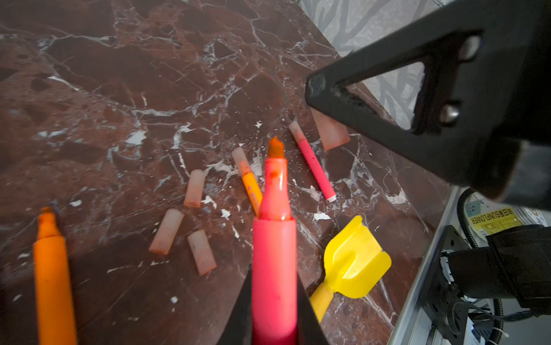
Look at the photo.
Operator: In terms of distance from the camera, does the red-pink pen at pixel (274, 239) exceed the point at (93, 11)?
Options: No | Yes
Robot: No
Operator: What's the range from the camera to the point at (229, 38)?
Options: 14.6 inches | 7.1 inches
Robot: 14.6 inches
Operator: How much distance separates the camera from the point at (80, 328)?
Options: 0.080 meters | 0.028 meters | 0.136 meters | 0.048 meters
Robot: 0.136 meters
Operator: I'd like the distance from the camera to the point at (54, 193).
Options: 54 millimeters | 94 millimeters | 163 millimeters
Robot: 163 millimeters
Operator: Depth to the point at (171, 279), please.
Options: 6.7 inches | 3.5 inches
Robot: 6.7 inches
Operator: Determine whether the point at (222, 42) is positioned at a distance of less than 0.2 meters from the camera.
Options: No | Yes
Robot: No
